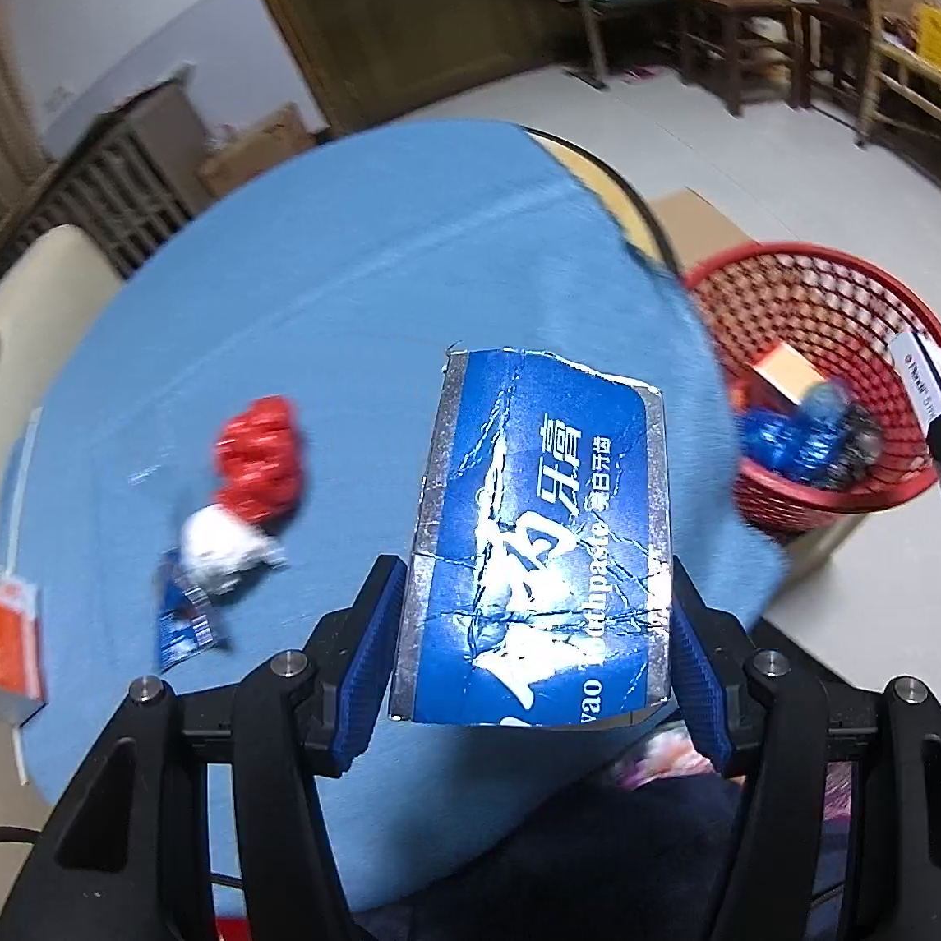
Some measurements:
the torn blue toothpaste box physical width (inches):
2
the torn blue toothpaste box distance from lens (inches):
4
